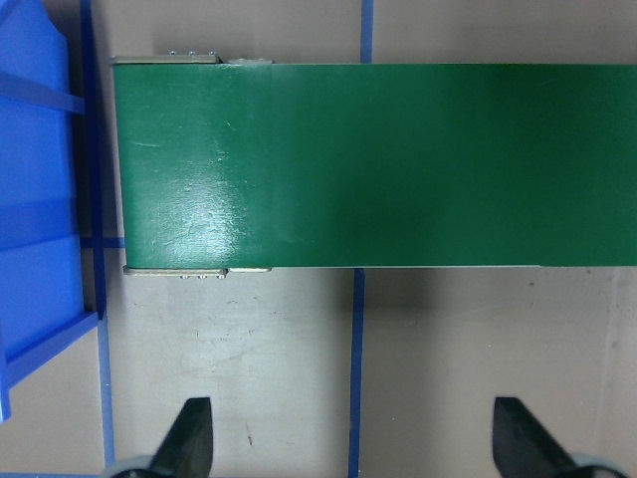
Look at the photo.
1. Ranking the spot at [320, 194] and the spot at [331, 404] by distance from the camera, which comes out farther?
The spot at [331, 404] is deeper.
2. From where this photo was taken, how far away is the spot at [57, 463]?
17.9 inches or so.
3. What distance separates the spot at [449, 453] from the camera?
Looks like 18.0 inches.
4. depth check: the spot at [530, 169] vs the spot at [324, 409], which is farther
I'd go with the spot at [324, 409].
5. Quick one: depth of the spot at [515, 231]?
Depth: 13.9 inches.
